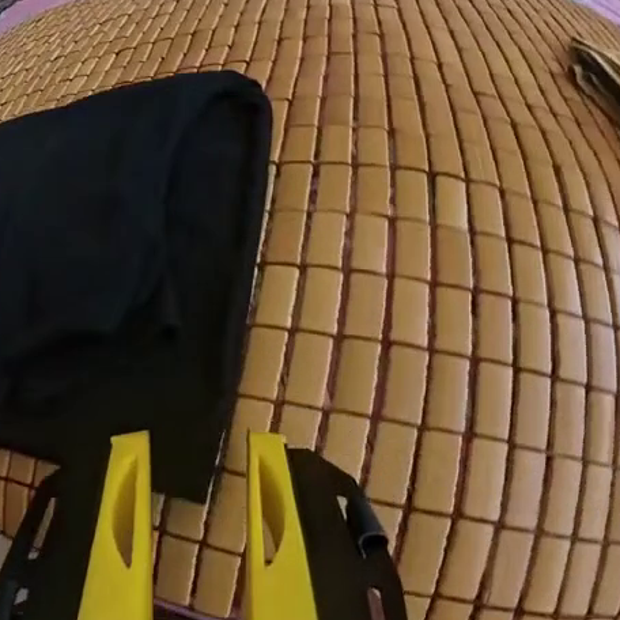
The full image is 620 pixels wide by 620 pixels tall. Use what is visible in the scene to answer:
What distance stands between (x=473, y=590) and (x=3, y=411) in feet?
0.896

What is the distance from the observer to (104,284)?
0.202 metres

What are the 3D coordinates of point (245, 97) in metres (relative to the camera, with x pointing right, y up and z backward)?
(-0.035, 0.151, -0.256)

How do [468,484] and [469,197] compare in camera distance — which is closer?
[468,484]

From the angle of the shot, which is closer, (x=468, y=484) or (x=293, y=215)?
(x=468, y=484)

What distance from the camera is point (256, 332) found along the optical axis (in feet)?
0.606

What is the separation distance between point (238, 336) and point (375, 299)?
2.69 inches

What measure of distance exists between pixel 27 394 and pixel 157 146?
7.32 inches

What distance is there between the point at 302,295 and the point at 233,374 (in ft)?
0.170

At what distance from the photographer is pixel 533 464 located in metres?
0.155

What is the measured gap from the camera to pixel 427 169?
0.225 m

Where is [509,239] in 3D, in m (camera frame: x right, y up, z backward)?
(0.109, 0.043, -0.205)

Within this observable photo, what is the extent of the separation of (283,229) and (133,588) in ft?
0.610

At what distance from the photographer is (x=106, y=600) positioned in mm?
46

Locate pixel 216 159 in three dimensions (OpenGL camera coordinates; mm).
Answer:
(-52, 96, -233)

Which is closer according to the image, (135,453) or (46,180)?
(135,453)

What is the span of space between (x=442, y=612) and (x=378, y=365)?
0.373 ft

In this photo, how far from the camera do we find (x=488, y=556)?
0.452ft

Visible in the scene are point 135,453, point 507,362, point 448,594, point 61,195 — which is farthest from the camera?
point 61,195

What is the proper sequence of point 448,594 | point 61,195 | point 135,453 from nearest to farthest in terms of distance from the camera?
point 135,453, point 448,594, point 61,195

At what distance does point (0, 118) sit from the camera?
0.330 meters

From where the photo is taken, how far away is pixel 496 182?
22.1 centimetres

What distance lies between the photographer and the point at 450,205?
214 millimetres
